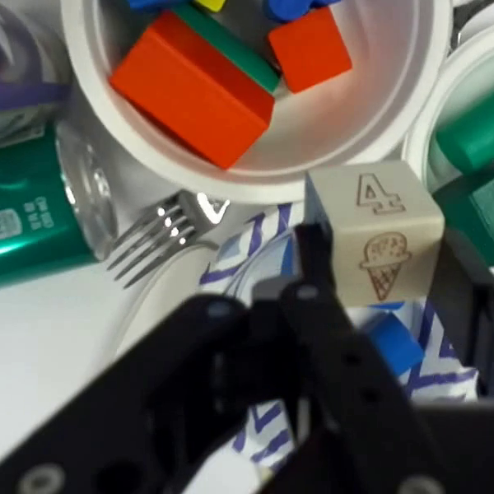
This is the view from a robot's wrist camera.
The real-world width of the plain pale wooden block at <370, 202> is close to 0.029 m.
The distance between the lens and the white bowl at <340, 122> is 0.273 m.
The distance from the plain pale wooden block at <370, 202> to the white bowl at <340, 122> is 0.122 m.
